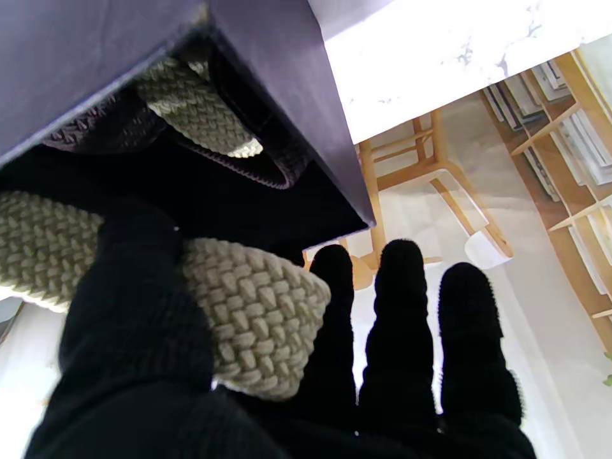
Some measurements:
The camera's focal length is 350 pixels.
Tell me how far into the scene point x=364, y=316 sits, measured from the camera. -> 440 millimetres
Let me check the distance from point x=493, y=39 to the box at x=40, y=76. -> 310 millimetres
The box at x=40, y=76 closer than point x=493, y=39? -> yes
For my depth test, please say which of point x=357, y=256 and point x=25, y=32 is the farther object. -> point x=357, y=256
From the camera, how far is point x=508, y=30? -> 272 millimetres
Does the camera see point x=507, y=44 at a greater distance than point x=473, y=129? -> no
